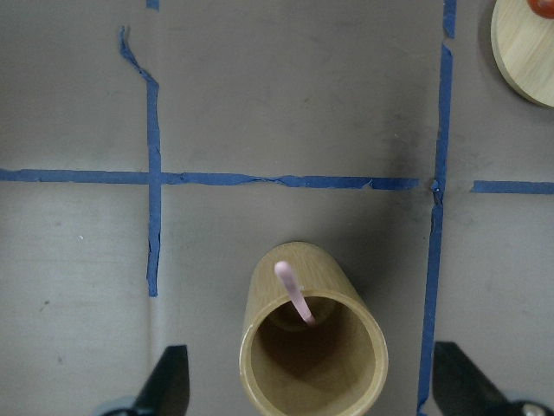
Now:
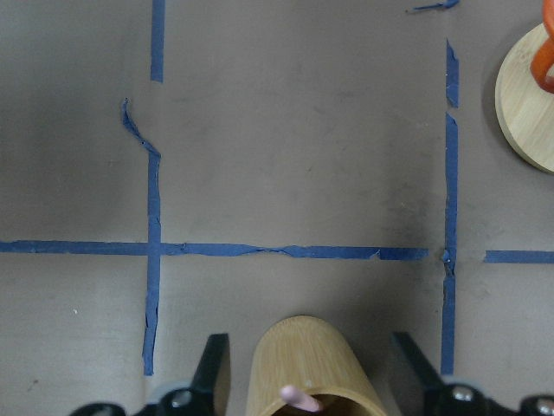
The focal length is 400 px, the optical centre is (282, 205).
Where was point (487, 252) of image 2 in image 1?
[475, 182]
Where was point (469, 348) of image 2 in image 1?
[453, 272]
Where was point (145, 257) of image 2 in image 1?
[147, 186]
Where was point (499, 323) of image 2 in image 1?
[483, 249]
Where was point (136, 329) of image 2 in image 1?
[140, 254]
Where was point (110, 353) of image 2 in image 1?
[116, 276]
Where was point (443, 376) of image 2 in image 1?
[428, 298]
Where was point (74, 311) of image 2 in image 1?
[81, 237]
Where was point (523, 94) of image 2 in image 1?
[519, 24]
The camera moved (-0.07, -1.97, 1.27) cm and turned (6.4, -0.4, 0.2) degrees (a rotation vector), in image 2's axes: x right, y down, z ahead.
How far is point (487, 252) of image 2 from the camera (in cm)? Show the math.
Same point in image 1: (475, 182)
Lens distortion: small
Corrected for the turn = (475, 182) rotated by (-6.4, 0.4, -0.2) degrees = (478, 226)
Parallax in y = 226 - 252 = -26 px
Pixels from centre = 226 - 205 = 21 px
Depth = (focal length * move down - pixels from centre * move ahead) / parallax = (400 * (-1.97) - 21 * 1.27) / (-26) = (-788 - 26.67) / (-26) = -814.67 / (-26) = 31.3 cm
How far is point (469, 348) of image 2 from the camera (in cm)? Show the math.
Same point in image 1: (453, 272)
Lens distortion: small
Corrected for the turn = (453, 272) rotated by (-6.4, 0.4, -0.2) degrees = (461, 319)
Parallax in y = 319 - 348 = -29 px
Pixels from centre = 319 - 205 = 114 px
Depth = (focal length * move down - pixels from centre * move ahead) / parallax = (400 * (-1.97) - 114 * 1.27) / (-29) = (-788 - 144.78) / (-29) = -932.78 / (-29) = 32.2 cm
